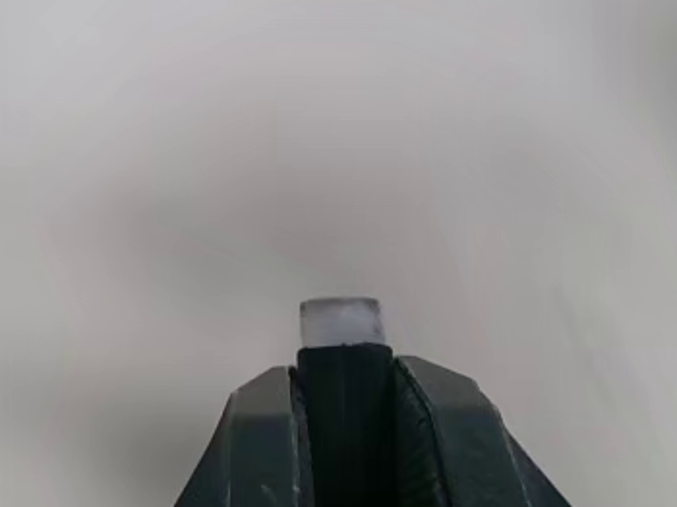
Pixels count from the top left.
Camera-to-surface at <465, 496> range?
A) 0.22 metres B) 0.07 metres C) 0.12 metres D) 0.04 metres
B

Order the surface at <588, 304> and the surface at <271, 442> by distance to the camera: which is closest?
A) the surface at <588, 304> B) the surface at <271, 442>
B

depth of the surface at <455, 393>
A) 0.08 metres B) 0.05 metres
A

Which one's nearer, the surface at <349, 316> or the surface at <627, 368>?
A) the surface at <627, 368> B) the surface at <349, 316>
B

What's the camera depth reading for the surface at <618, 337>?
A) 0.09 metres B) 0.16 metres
B

